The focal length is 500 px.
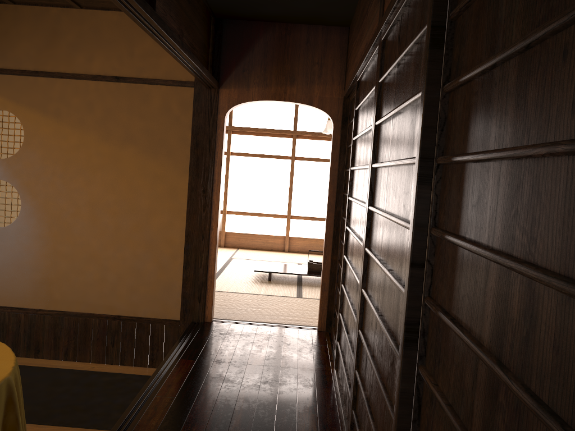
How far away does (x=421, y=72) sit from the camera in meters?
1.48

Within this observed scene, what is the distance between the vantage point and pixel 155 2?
2358mm

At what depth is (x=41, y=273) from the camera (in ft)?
14.2

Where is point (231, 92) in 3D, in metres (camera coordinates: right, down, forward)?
(-0.48, -0.92, 4.20)

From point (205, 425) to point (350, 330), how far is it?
91 centimetres

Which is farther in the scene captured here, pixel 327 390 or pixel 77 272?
pixel 77 272

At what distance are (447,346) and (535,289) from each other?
468 millimetres

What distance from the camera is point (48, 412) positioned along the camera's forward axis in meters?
3.44

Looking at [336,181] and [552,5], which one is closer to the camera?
[552,5]

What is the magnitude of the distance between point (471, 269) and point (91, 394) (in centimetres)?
353

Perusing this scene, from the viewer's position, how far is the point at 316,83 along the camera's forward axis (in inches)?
165

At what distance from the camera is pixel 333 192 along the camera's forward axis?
422cm

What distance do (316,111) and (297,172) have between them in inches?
63.9

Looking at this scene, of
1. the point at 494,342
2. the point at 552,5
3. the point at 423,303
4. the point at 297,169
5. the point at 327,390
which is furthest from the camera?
the point at 297,169

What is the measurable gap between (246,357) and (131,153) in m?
1.97

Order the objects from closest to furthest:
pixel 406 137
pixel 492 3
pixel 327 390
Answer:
pixel 492 3
pixel 406 137
pixel 327 390

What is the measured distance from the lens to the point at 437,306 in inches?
49.9

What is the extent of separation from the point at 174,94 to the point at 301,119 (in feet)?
28.2

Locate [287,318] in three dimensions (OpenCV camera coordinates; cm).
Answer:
(0, 108, 459)

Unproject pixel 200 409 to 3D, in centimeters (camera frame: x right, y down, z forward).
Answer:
(-48, 115, 275)

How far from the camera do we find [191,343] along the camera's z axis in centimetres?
377

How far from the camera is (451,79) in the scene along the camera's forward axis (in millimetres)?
1330

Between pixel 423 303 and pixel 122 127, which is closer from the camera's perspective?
pixel 423 303
